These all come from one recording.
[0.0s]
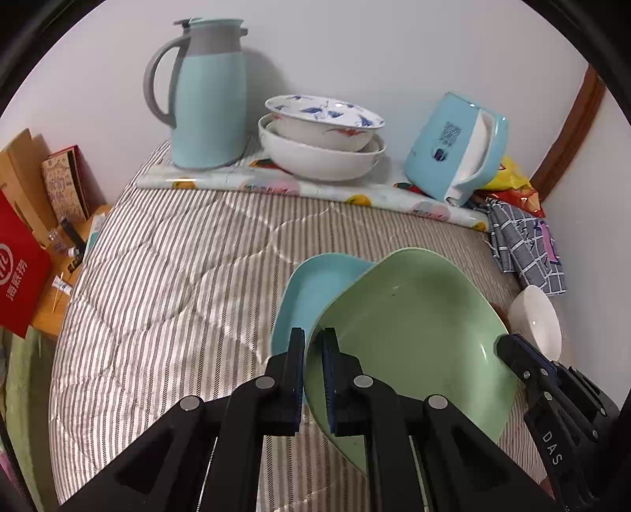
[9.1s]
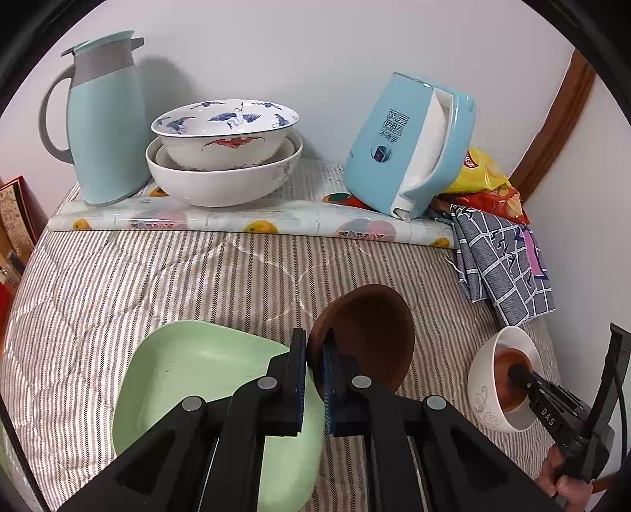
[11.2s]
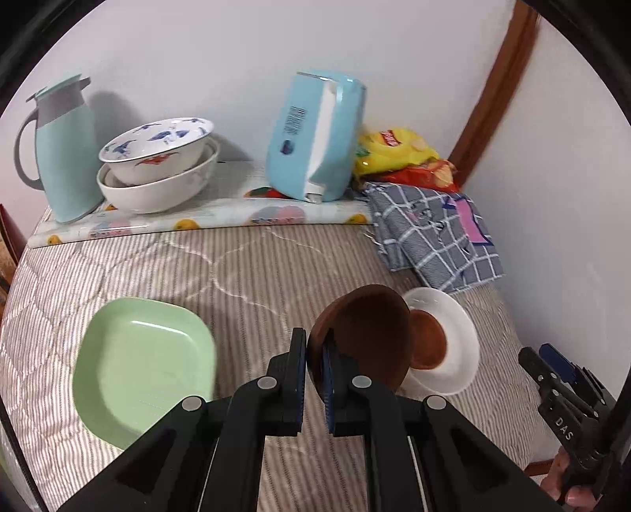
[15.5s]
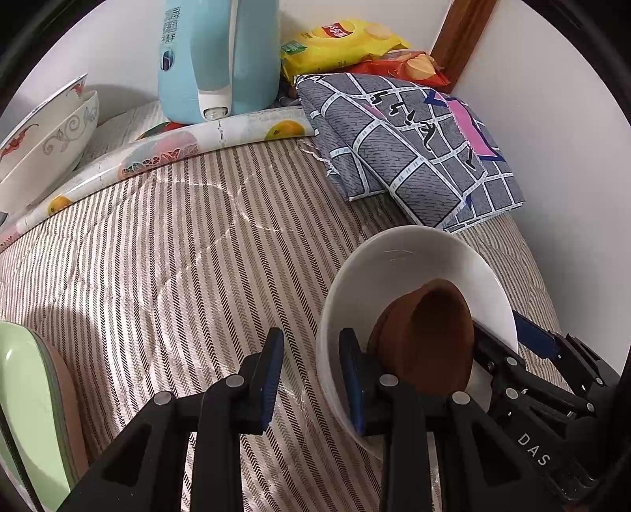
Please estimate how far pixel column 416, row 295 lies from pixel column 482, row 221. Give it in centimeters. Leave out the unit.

21.4

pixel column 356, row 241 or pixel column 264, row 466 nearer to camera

pixel column 264, row 466

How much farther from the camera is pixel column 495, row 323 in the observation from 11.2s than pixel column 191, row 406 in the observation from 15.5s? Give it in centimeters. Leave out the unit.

26.9

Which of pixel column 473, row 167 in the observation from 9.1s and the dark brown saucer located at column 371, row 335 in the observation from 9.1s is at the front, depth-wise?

dark brown saucer located at column 371, row 335 in the observation from 9.1s

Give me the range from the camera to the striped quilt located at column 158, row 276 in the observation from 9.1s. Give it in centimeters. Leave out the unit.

21.4

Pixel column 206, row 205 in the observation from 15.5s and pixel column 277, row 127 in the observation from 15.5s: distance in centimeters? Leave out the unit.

10.0

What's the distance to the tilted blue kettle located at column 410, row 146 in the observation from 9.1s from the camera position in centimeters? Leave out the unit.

24.8

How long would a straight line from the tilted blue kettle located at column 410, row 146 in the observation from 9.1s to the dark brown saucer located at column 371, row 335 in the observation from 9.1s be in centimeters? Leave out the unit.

23.9

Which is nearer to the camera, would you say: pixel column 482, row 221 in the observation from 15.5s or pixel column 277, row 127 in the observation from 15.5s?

pixel column 277, row 127 in the observation from 15.5s

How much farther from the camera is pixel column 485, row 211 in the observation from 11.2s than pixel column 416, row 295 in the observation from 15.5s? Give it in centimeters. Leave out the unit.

40.2

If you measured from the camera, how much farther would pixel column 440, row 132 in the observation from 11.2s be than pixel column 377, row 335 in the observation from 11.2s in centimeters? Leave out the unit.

34.4

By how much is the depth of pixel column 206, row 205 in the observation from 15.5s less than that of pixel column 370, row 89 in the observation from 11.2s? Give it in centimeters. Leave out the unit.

19.6

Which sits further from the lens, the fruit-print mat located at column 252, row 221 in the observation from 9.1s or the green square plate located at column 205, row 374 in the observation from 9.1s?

fruit-print mat

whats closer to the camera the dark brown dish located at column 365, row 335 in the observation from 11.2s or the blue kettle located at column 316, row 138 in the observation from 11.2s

dark brown dish

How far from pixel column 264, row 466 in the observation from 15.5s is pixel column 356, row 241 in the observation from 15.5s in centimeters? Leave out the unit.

16.9

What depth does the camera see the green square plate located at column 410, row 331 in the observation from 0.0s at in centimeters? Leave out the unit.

15.1

